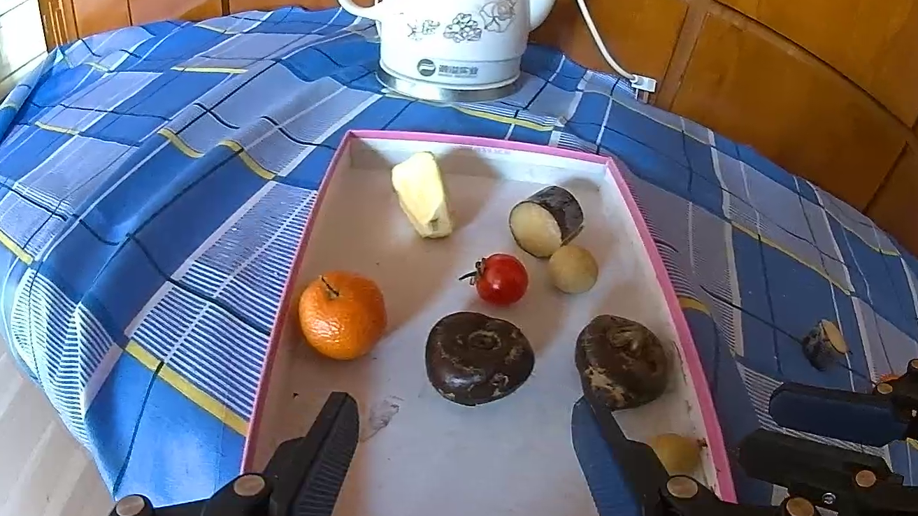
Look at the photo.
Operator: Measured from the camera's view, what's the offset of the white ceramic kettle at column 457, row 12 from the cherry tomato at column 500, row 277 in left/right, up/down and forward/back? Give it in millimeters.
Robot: 23 millimeters to the left, 234 millimeters up, 110 millimeters forward
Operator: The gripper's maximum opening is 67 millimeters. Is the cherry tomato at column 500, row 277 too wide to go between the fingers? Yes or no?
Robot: No
